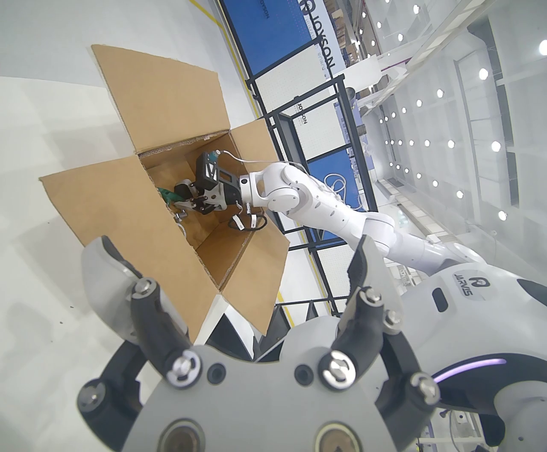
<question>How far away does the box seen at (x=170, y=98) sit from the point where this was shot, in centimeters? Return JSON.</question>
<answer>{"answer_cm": 30.0}</answer>
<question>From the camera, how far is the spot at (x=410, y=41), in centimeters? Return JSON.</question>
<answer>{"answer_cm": 358.5}</answer>
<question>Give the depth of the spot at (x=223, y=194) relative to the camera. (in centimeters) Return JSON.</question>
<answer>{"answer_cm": 45.8}</answer>
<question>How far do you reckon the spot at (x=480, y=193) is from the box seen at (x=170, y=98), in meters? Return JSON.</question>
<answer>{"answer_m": 5.517}</answer>
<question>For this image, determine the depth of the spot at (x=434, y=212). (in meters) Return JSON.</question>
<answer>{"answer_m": 4.803}</answer>
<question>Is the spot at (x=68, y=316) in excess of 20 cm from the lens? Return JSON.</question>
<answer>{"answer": true}</answer>
